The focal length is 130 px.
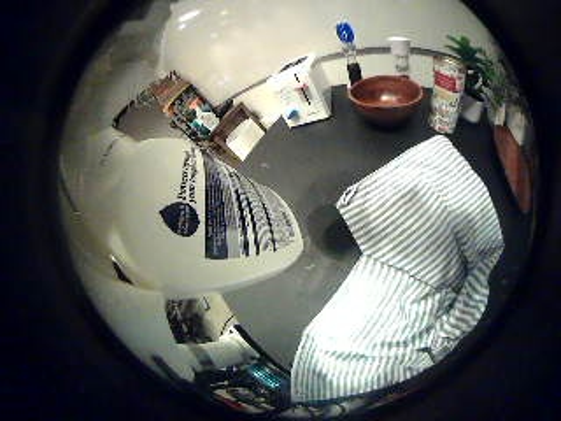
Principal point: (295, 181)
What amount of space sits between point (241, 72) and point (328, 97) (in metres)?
0.864

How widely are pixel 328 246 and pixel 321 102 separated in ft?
1.247

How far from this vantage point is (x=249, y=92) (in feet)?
3.138

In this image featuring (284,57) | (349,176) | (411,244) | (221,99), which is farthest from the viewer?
(221,99)

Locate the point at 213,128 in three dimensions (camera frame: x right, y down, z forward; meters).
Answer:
(-0.701, -0.398, 0.923)

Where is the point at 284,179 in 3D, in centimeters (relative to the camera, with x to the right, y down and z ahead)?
(-3.6, 0.6, 34.9)

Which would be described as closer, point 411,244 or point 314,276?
point 411,244

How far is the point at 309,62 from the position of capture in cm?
30.6

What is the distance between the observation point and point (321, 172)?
30.8cm

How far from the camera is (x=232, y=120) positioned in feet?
3.366

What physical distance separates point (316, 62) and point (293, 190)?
43.8cm

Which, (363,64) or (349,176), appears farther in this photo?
(363,64)

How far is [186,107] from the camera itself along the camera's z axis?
2.540 ft

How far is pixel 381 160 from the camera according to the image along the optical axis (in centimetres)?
25.1

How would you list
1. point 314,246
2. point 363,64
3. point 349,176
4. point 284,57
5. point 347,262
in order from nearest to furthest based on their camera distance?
1. point 347,262
2. point 314,246
3. point 349,176
4. point 363,64
5. point 284,57

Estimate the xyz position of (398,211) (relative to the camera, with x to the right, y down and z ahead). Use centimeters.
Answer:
(16.1, 5.4, 17.5)

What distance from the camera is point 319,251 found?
215 mm

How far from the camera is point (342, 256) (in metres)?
0.193

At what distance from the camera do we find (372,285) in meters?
0.135

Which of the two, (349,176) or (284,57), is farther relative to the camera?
(284,57)

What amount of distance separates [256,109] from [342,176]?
1173 mm

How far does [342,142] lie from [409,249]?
277mm

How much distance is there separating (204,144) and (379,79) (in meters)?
1.522
